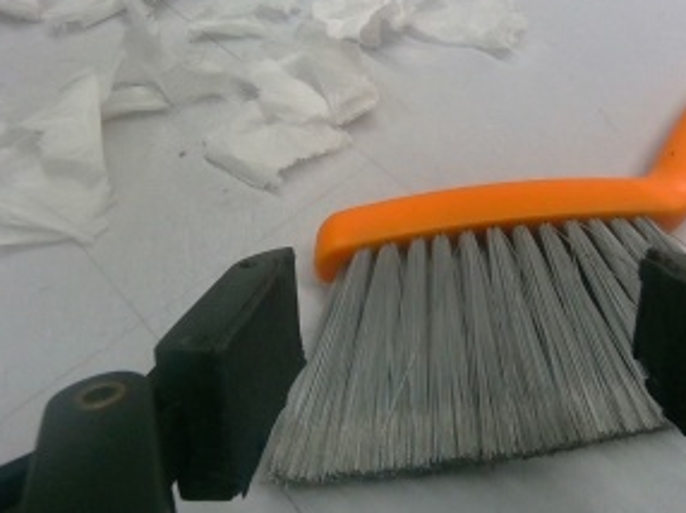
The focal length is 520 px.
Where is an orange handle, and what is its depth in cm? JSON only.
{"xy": [660, 195], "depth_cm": 16.6}
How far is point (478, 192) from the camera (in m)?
0.160
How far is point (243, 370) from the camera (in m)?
0.072
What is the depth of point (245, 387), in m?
0.072
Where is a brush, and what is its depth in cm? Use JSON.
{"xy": [473, 367], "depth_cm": 13.3}
